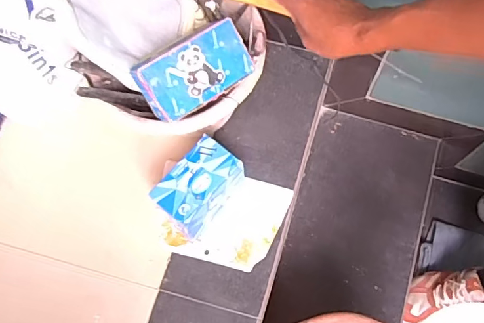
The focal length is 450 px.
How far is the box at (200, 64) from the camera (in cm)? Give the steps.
Edge pixels: (145, 101), (245, 44)
Actual size: about 15.2 cm
Size in pixels = sqrt((245 - 145)^2 + (101 - 44)^2) = 115 px
Distance = focal length * actual size / size in pixels = 450 * 15.2 / 115 = 59.5 cm
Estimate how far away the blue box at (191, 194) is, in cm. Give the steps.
Edge pixels: (232, 153), (168, 220)
Actual size: about 14.2 cm
Size in pixels = sqrt((232 - 168)^2 + (220 - 153)^2) = 93 px
Distance = focal length * actual size / size in pixels = 450 * 14.2 / 93 = 68.7 cm
